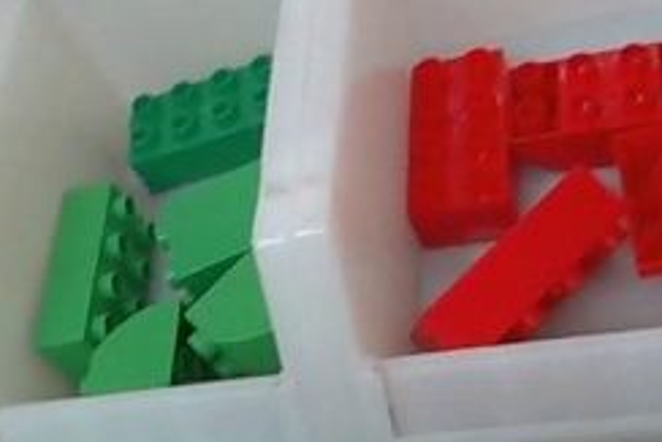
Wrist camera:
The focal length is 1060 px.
Which horizontal direction in the frame leads the red rectangular plastic brick near (505, 294) to the green brick near (101, 245)?

left

Would the gripper, opening to 1.5 centimeters, be wide enough for the green brick near (101, 245)?

no

